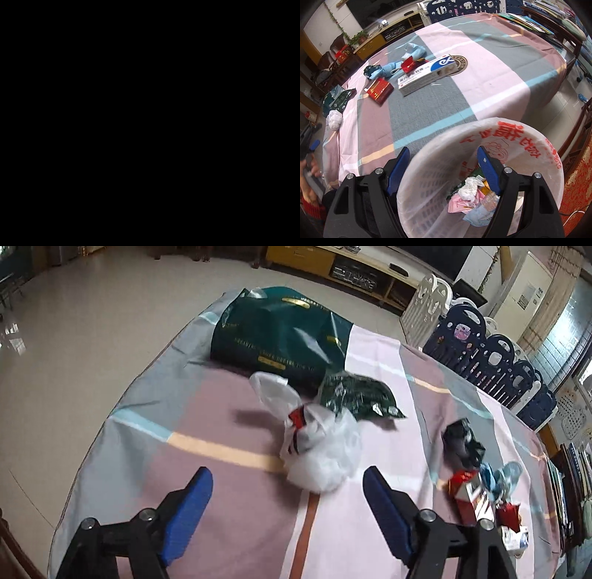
> What's the distance from my viewpoint to the white box @ (425,73) in millimeters?
218 millimeters.
> Which of these two is further from the camera: the white lined trash basket @ (528,143), the red packet @ (380,89)?
Looks like the red packet.
> From where this photo was taken, how far away is the tablecloth @ (491,80) in millimeters?
198 millimeters from the camera.
> Based on this photo, what's the distance between the red packet @ (380,89) and the white lined trash basket @ (528,143) in millimeters?
Roughly 331 millimeters in a straight line.
> Identify whichever of the spot at pixel (355,123) and the spot at pixel (455,128) lies farther from the camera.
The spot at pixel (355,123) is further away.
> Between the spot at pixel (351,152) and the spot at pixel (508,130), which is at greater depth?
The spot at pixel (351,152) is further.
> Estimate the camera's range to the spot at pixel (368,126). I need it in millimeters.
About 230 millimeters.
> What depth does the camera see the spot at pixel (513,79) at in millimeters?
The camera is 188 millimeters from the spot at pixel (513,79).
